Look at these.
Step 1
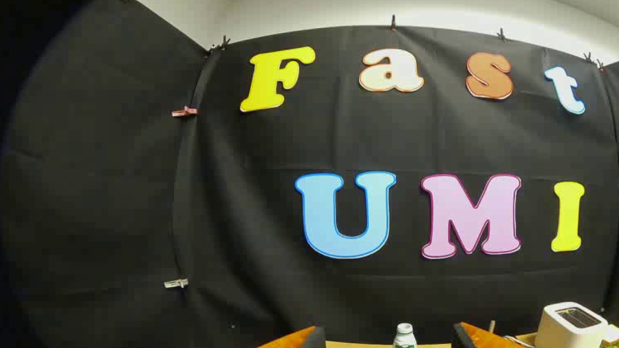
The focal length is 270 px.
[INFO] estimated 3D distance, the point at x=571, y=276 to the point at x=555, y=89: 34.9 inches
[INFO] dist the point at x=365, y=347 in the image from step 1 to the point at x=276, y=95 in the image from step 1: 42.0 inches
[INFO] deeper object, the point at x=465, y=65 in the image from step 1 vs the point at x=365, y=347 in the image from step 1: the point at x=465, y=65 in the image from step 1
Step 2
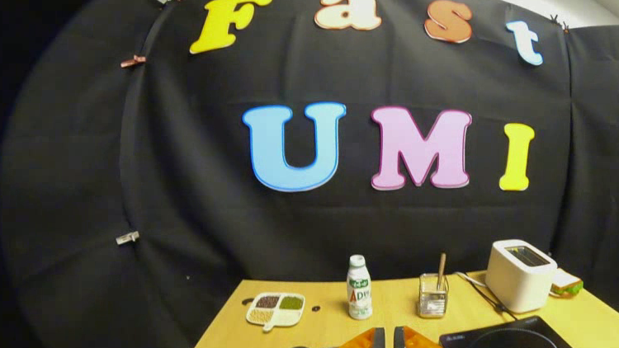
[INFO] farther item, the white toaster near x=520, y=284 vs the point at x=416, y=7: the point at x=416, y=7
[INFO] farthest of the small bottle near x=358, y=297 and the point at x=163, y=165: the point at x=163, y=165
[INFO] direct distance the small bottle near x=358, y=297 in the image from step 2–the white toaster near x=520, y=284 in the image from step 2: 16.7 inches
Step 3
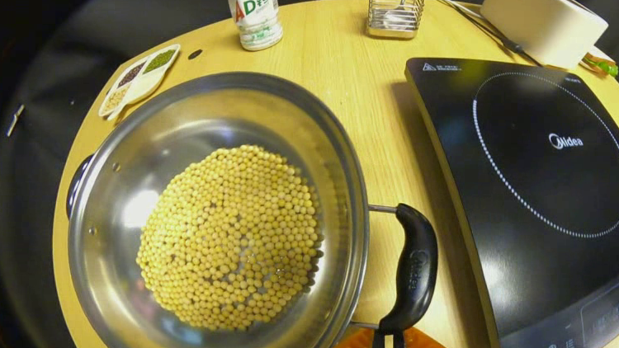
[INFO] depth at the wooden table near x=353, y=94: 11.2 inches
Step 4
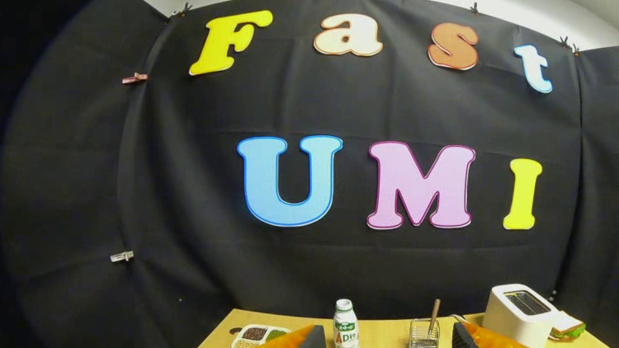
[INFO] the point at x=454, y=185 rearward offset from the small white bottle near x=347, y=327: 9.7 inches
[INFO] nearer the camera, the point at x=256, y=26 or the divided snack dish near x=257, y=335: the divided snack dish near x=257, y=335
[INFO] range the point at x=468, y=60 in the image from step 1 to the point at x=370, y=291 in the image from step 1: 42.2 inches
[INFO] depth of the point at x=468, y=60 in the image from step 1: 32.8 inches
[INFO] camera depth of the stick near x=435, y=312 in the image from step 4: 21.0 inches
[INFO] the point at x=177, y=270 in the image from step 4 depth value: 33.2 inches
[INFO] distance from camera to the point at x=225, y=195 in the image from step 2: 34.5 inches
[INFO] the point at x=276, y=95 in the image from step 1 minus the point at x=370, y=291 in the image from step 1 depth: 8.2 inches
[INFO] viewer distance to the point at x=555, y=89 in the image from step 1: 27.3 inches
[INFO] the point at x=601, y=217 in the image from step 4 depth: 21.0 inches
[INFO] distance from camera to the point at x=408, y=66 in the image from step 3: 8.7 inches
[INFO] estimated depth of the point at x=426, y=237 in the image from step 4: 30.2 inches
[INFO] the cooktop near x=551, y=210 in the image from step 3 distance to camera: 5.1 inches
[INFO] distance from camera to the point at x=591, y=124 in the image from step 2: 24.3 inches
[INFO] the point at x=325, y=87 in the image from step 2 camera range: 32.9 inches
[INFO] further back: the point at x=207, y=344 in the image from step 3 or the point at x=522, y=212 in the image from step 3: the point at x=207, y=344 in the image from step 3
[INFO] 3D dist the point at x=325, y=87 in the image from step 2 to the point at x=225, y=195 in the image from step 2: 20.4 inches
